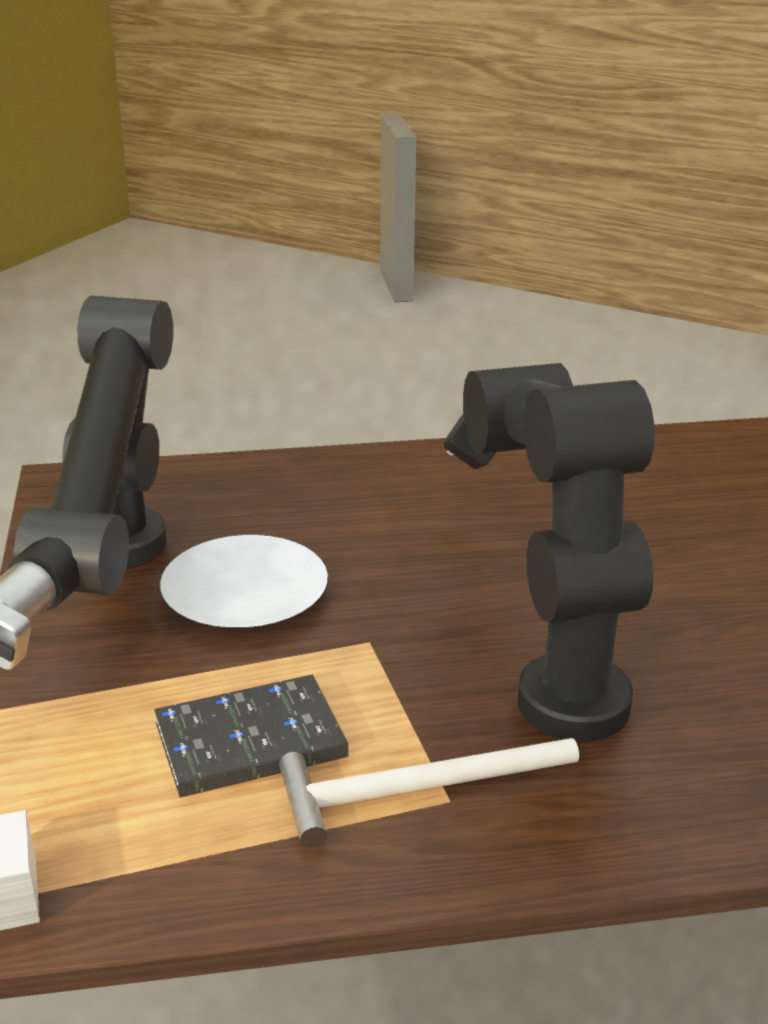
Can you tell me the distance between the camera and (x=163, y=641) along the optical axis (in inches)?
58.59

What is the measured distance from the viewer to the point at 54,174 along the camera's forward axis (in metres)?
4.753

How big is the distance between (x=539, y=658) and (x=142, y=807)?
0.467 metres

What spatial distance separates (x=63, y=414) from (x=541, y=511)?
7.170ft

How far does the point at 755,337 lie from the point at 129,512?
302.6 centimetres

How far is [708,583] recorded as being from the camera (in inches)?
63.17

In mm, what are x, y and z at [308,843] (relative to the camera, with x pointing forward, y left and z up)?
(1197, 73, -320)

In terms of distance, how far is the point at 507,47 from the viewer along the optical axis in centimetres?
412.5

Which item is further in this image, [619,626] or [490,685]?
[619,626]

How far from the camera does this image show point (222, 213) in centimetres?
498.2

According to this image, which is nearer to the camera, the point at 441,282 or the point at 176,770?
the point at 176,770

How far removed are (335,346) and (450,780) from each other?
290.3 cm

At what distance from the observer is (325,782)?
1244 mm

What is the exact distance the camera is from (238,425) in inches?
139.45

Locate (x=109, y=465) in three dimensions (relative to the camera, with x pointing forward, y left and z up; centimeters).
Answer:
(142.6, 31.6, 5.3)

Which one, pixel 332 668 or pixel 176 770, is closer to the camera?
pixel 176 770

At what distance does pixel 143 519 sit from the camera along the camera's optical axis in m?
1.640

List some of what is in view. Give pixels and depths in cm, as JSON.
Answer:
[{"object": "plate", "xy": [243, 581], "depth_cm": 159.3}]
